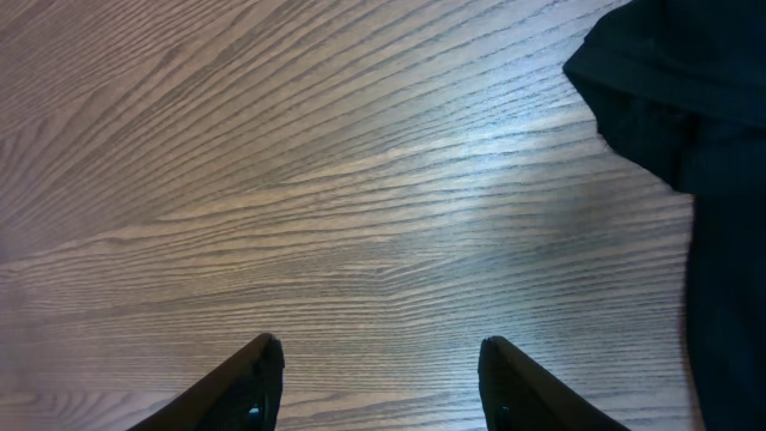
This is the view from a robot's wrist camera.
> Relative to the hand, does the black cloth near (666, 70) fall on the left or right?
right
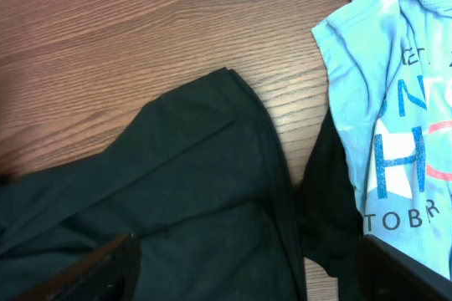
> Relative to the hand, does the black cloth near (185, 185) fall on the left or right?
left
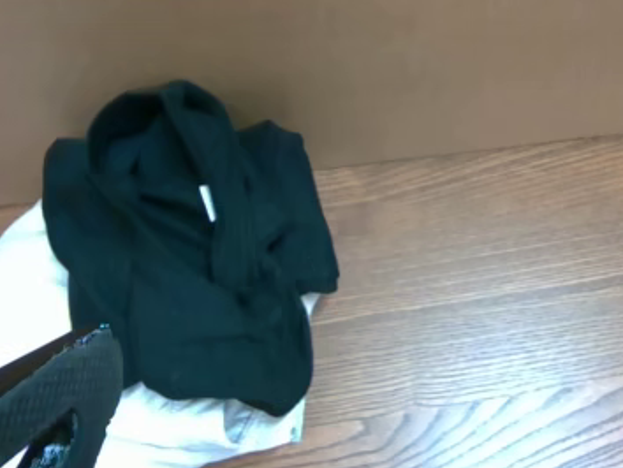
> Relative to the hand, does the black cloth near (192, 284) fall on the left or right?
left
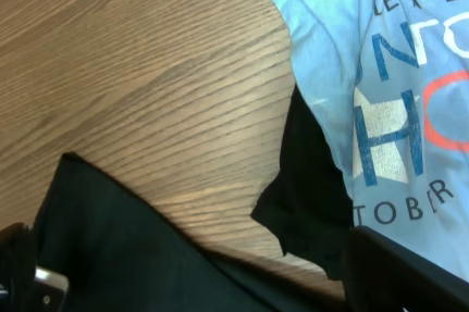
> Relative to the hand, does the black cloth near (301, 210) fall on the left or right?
right
